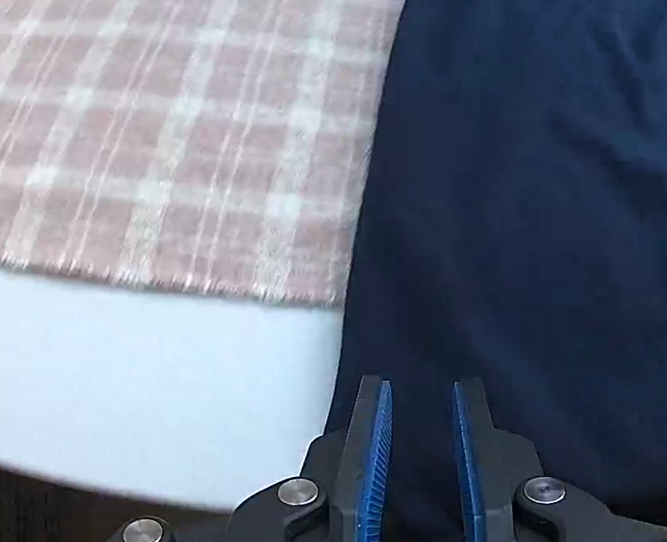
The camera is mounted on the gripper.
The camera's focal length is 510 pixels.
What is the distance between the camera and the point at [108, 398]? 16.1 centimeters.
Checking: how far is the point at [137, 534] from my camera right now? 7.0 centimeters.
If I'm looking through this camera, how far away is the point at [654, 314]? 18.7 centimeters.
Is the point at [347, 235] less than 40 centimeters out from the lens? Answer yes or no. Yes.
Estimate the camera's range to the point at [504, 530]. 6.8 centimeters.
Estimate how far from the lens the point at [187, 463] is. 15.9 centimeters.
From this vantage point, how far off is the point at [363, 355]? 16.7 centimeters.
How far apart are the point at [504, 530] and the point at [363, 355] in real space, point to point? 10.1 centimeters.
